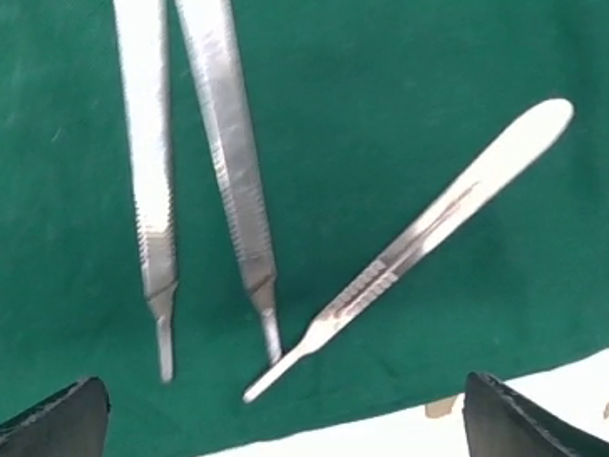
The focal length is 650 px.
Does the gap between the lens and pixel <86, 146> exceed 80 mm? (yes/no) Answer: yes
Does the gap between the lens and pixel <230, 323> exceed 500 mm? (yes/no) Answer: no
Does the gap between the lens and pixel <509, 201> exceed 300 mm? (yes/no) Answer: no
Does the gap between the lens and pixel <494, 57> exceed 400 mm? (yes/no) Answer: no
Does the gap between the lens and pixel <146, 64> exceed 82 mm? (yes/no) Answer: yes
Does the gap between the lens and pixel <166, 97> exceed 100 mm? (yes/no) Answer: yes
